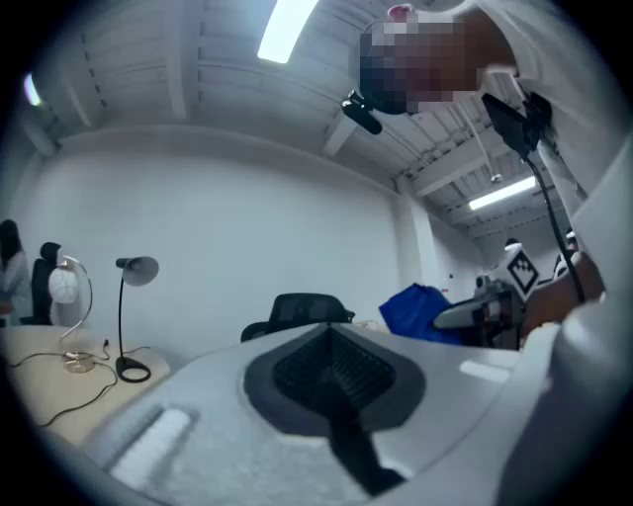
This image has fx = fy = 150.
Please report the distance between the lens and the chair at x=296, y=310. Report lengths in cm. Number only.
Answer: 51.2
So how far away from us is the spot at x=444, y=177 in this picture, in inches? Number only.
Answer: 60.4
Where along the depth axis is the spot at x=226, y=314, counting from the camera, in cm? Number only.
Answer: 88.0
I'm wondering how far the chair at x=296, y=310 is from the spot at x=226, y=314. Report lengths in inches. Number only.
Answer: 27.5
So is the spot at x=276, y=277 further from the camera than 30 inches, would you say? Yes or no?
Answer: Yes
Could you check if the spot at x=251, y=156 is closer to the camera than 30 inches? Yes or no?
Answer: No
